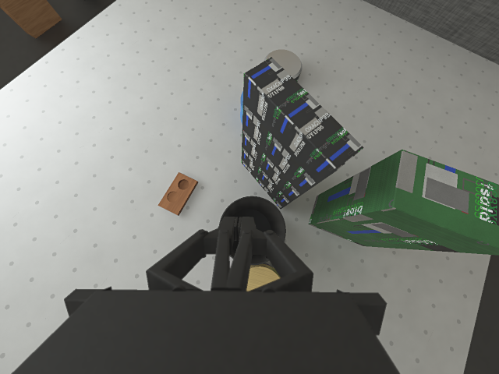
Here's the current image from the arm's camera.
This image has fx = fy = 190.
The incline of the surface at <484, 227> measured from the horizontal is 0 degrees.
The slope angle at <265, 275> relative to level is 0 degrees.
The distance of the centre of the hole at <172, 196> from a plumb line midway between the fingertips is 135 mm.
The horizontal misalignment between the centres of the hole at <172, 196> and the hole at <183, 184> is 29 mm.
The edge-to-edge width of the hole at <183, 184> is 20 mm.
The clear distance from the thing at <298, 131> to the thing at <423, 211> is 41 mm.
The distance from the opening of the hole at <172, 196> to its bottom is 3 mm.
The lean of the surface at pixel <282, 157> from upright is 0 degrees.
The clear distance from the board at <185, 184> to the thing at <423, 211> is 221 mm.
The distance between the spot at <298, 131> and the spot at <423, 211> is 125 mm.
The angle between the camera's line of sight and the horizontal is 74 degrees.
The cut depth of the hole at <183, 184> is 7 mm.
